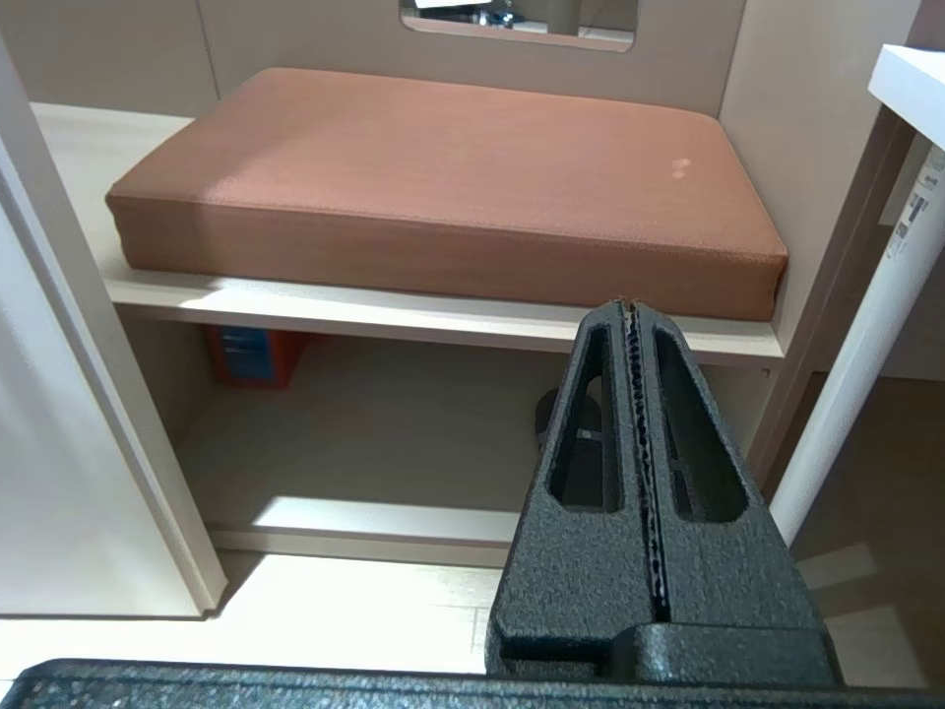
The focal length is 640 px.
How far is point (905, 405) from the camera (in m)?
1.186
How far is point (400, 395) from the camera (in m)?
1.013
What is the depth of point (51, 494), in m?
0.640
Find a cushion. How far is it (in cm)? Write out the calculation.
Position in the image: (444, 187)
Edges: (140, 162), (769, 216)
Size in pixels = sqrt((769 - 140)**2 + (216 - 162)**2) = 631 px
Physical size ~ 65.1 cm
Distance from the camera = focal length * physical size / size in pixels = 640 * 65.1 / 631 = 66.0 cm
